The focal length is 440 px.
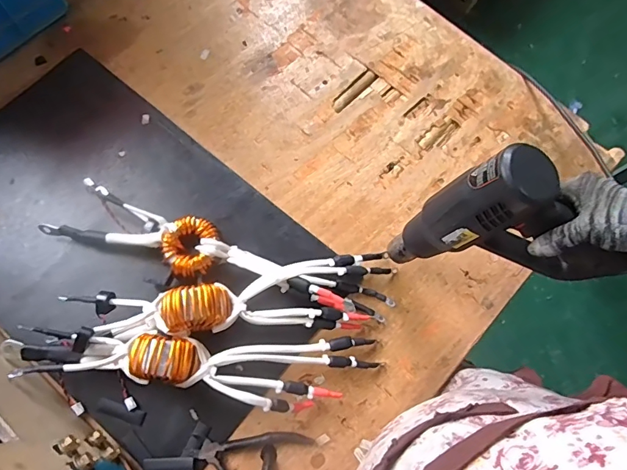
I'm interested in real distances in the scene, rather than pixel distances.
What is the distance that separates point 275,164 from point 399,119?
210 millimetres

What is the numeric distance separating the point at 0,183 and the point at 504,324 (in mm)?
1290

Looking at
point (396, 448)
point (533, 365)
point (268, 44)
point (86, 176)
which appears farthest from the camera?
point (533, 365)

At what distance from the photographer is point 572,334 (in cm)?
132.2

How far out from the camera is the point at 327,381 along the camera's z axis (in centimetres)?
57.0

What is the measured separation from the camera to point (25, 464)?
0.376 m

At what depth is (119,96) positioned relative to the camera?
677mm

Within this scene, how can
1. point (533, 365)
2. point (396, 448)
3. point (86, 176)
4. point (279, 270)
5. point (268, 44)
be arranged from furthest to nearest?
point (533, 365) > point (268, 44) > point (86, 176) > point (279, 270) > point (396, 448)

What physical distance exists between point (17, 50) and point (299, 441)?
2.412 ft

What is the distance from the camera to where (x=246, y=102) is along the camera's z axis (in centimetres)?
69.0

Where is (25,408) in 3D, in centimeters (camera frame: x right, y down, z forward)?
(-30.3, 18.2, 45.2)

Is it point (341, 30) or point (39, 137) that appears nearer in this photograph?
point (39, 137)

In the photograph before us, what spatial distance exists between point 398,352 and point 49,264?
0.492 metres

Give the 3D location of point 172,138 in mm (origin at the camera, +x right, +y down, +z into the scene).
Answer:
(-214, -147, 664)

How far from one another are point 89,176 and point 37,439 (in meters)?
0.360

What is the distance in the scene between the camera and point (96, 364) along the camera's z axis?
0.501m

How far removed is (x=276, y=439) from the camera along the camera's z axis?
0.538 metres

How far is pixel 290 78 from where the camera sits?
27.88 inches

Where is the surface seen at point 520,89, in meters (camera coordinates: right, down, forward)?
(0.337, -0.236, 0.723)

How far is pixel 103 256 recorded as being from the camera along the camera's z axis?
0.601m

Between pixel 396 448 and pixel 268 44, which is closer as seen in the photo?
pixel 396 448

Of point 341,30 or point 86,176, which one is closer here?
point 86,176

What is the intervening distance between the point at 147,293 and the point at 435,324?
391 millimetres
